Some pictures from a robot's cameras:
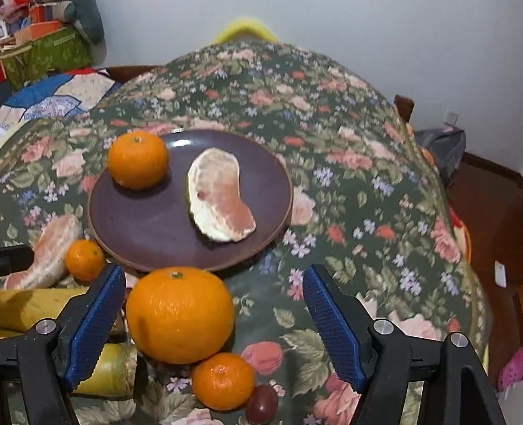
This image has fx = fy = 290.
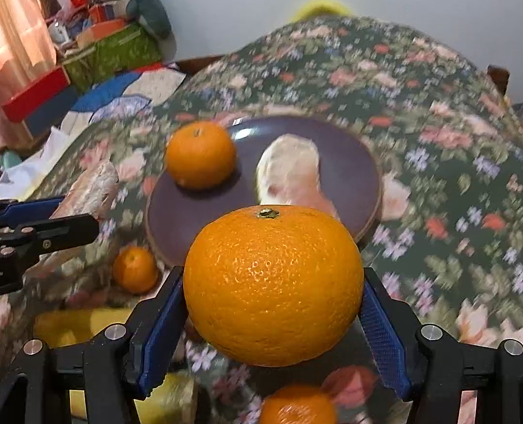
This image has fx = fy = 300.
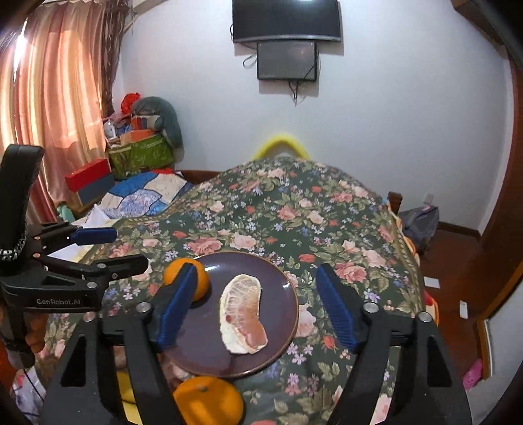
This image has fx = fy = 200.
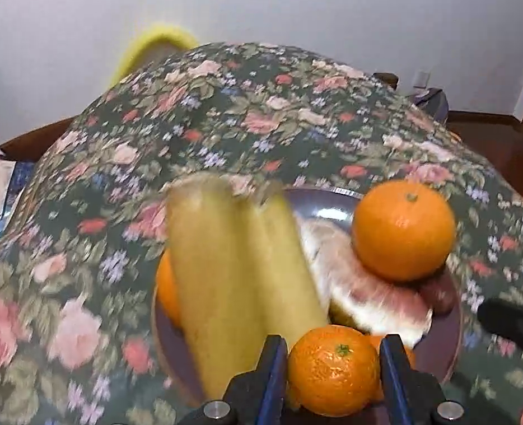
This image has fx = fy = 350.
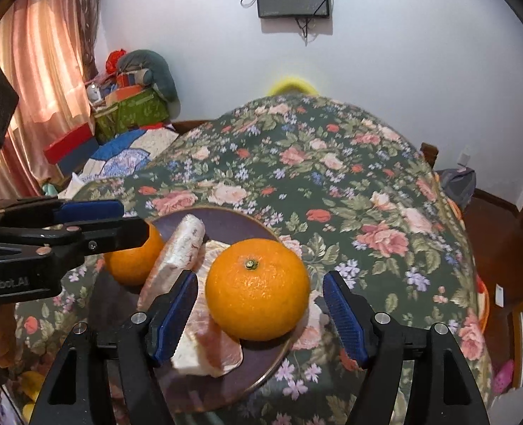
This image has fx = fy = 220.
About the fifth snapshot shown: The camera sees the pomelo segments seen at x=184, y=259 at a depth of 15 centimeters.
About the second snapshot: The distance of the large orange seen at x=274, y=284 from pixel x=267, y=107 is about 35 centimeters.
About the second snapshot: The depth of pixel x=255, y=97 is 43 centimeters.
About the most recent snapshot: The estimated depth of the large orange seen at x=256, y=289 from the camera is 11 centimeters.
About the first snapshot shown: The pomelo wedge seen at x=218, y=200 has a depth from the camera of 25 centimeters.
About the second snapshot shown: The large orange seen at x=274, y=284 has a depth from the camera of 8 centimeters.
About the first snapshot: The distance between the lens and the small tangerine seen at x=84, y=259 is 19 centimeters.
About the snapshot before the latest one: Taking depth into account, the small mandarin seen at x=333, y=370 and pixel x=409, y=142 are 36 centimeters apart.
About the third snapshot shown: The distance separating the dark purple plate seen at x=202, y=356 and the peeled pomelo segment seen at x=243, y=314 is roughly 7 centimeters.
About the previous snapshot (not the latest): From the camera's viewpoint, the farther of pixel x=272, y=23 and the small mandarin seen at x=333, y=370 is pixel x=272, y=23.
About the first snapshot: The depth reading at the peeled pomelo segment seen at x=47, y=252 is 18 centimeters.
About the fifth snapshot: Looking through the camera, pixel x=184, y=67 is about 126 centimeters away.
